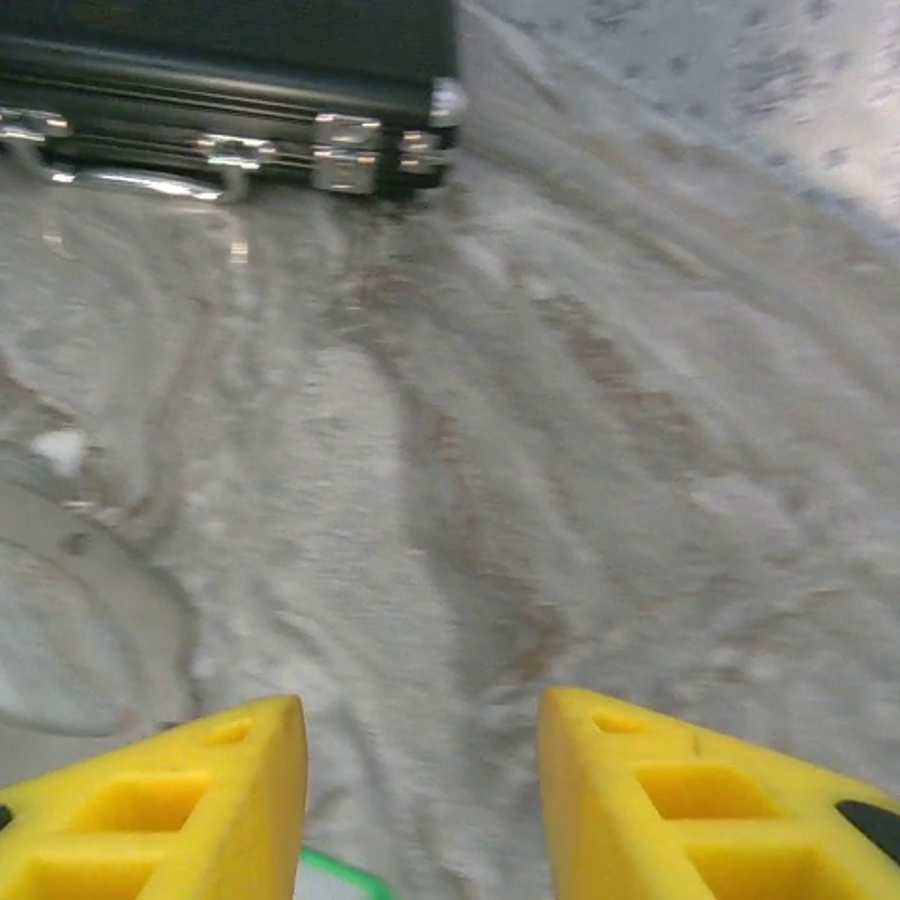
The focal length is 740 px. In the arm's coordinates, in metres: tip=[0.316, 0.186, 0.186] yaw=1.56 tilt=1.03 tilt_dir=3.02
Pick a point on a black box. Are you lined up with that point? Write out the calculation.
Black box: at (132, 57)
Where the gripper would land if it went straight down: (333, 848)
Gap right in the image: about -0.105 m
Gap up in the image: about 0.291 m
Image right, in the arm's axes = (cos(yaw), sin(yaw)) = (cos(1.56), sin(1.56)) = (0.011, 1.000)
Image up, in the arm's axes = (-sin(yaw), cos(yaw)) = (-1.000, 0.011)
Move = gap right * image right + gap up * image up = -0.105 * (0.011, 1.000) + 0.291 * (-1.000, 0.011) = (-0.292, -0.102) m
Goal = tip + move = (0.316, 0.186) + (-0.292, -0.102) = (0.024, 0.084) m
Distance to move = sqrt((-0.292)^2 + (-0.102)^2) = 0.309 m
Lined up (within 0.02 m)? 0.309 >= 0.02, so no
